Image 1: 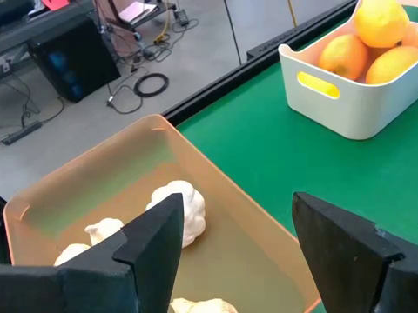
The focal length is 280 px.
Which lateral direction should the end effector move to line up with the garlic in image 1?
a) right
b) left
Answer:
b
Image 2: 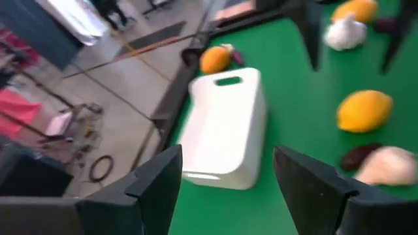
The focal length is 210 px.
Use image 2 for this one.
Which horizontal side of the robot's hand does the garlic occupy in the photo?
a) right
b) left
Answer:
a
